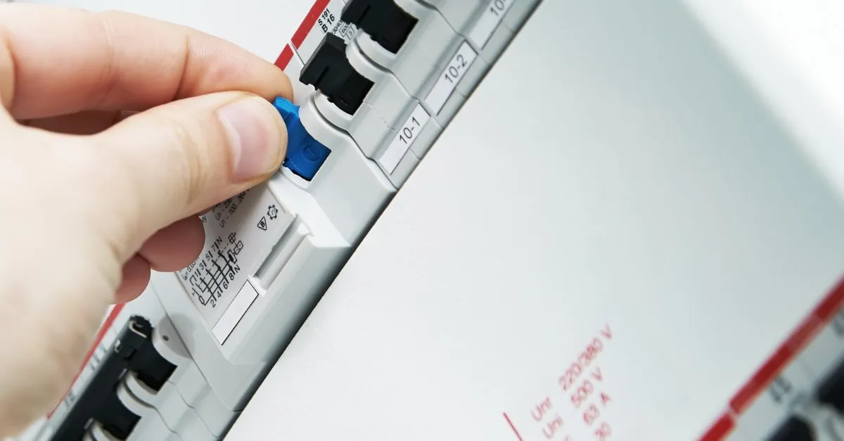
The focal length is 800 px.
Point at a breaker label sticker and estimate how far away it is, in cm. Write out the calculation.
Location: (233, 249)
Endpoints: (197, 309), (269, 190)
Span in the image = √((269 − 197)² + (309 − 190)²) = 139 px
Physical span ≈ 3.3 cm
Depth = focal length × physical span / span in the image = 800 × 3.3 / 139 = 19.0 cm
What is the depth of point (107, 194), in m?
0.150
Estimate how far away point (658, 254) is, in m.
0.146
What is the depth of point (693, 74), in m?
0.143
